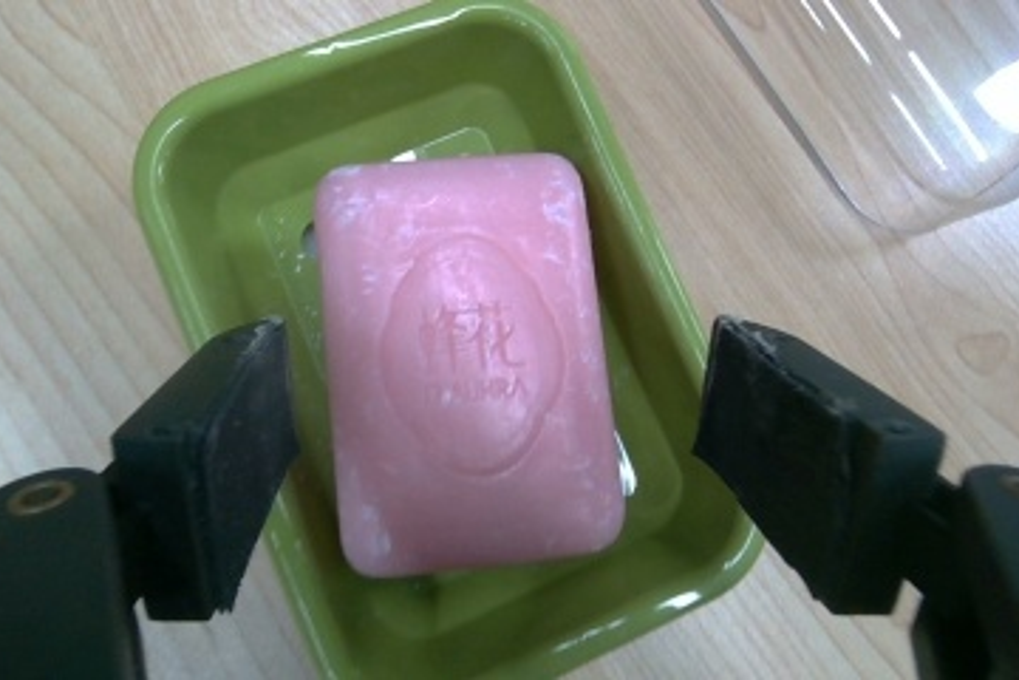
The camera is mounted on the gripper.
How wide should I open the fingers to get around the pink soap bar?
About 51 millimeters.
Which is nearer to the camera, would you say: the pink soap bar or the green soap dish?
The pink soap bar.
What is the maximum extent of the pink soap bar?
About 75 millimeters.
